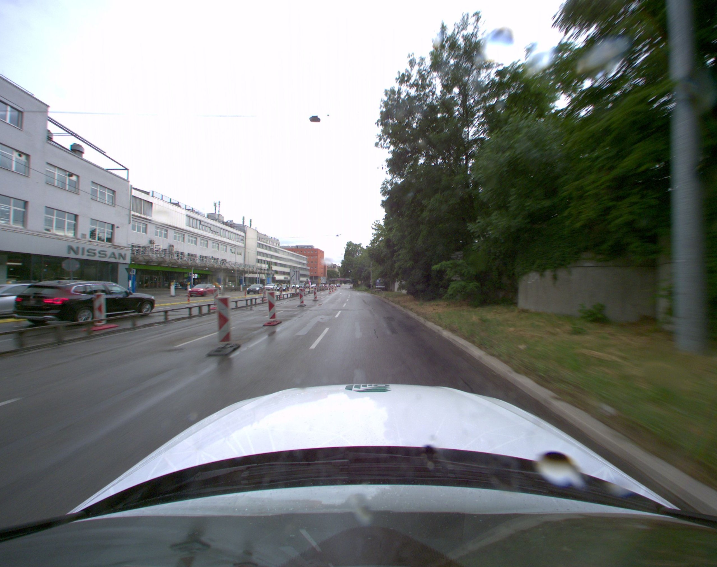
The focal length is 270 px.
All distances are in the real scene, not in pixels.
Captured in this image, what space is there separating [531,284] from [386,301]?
15.2 m

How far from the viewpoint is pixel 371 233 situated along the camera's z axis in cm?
4512

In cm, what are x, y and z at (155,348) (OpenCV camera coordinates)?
(-501, 157, 683)

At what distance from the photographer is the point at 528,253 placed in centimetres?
917

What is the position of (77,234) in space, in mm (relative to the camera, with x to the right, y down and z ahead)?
(-27669, -4770, 27346)

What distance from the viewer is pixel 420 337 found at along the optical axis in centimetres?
766

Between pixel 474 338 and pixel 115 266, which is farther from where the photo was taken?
pixel 115 266

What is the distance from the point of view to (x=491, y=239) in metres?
9.98

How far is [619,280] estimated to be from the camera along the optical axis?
704 centimetres

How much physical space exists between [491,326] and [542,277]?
10.0 ft

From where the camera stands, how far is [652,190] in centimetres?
535

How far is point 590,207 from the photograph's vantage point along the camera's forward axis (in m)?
6.04

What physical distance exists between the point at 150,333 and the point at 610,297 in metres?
13.7

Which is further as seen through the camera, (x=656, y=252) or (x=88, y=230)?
(x=88, y=230)

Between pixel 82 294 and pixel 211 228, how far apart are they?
2526 inches

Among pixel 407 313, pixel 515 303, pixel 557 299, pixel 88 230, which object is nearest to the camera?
pixel 557 299

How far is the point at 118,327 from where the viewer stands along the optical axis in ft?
33.2

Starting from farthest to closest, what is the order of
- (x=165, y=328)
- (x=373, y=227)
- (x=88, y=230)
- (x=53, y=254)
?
(x=373, y=227), (x=88, y=230), (x=53, y=254), (x=165, y=328)

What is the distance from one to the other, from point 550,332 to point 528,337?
685mm

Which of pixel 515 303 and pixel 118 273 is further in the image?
pixel 118 273

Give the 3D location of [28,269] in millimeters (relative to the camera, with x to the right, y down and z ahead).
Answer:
(-27512, -1189, 23273)

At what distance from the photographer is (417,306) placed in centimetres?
1500

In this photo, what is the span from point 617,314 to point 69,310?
57.6 ft
